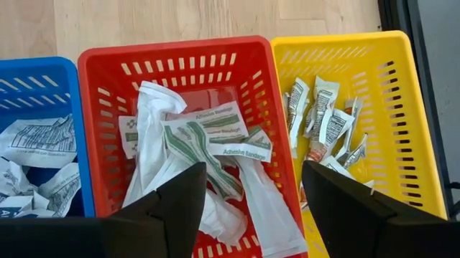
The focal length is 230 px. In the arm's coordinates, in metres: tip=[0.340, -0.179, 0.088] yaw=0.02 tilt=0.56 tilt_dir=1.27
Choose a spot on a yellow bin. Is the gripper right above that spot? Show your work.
Yellow bin: at (364, 61)
Spot straight below the gripper: (227, 170)
Offset right in the image ≈ 0.113 m
Offset up in the image ≈ 0.090 m
Image right, in the arm's axes = (cos(yaw), sin(yaw)) = (cos(0.02), sin(0.02)) = (1.000, 0.020)
Image up, in the arm's axes = (-sin(yaw), cos(yaw)) = (-0.020, 1.000)
Move = offset right · image right + offset up · image up = 0.113 · (1.000, 0.020) + 0.090 · (-0.020, 1.000) = (0.111, 0.092) m
Goal = tip + move = (0.340, -0.179) + (0.111, 0.092) = (0.451, -0.087) m
Distance to move = √(0.111² + 0.092²) = 0.144 m
Lined up (within 0.02 m)? 0.144 ≥ 0.02, so no
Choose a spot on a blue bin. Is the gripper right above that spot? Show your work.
Blue bin: at (39, 79)
Spot straight below the gripper: (227, 170)
Offset right in the image ≈ -0.116 m
Offset up in the image ≈ 0.051 m
Image right, in the arm's axes = (cos(yaw), sin(yaw)) = (cos(0.02), sin(0.02)) = (1.000, 0.020)
Image up, in the arm's axes = (-sin(yaw), cos(yaw)) = (-0.020, 1.000)
Move = offset right · image right + offset up · image up = -0.116 · (1.000, 0.020) + 0.051 · (-0.020, 1.000) = (-0.117, 0.049) m
Goal = tip + move = (0.340, -0.179) + (-0.117, 0.049) = (0.223, -0.130) m
Distance to move = √((-0.117)² + 0.049²) = 0.127 m
Lined up (within 0.02 m)? 0.127 ≥ 0.02, so no
